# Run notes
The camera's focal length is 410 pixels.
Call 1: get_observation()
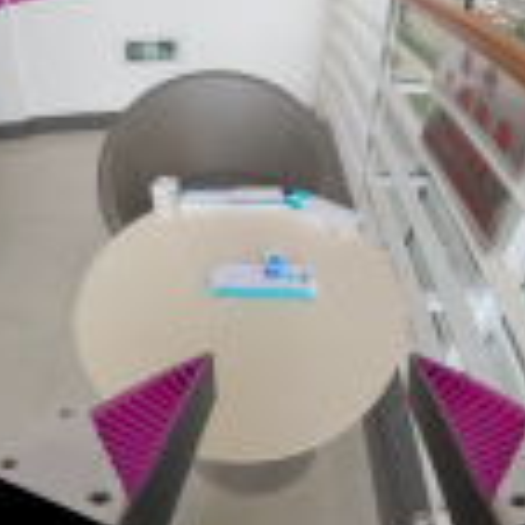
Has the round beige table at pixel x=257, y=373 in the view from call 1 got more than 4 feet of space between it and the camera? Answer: no
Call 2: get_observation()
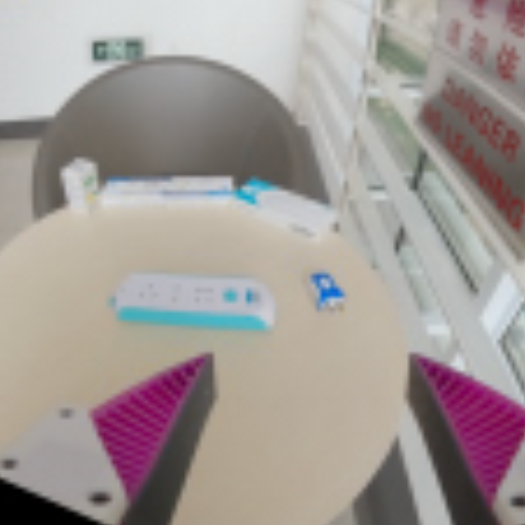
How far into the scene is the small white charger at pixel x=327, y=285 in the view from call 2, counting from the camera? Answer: 1.7 feet
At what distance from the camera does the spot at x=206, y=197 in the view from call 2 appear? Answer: 2.1 feet
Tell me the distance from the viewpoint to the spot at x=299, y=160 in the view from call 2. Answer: 3.8 feet
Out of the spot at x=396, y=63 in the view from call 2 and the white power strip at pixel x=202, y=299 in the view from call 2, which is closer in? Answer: the white power strip at pixel x=202, y=299 in the view from call 2
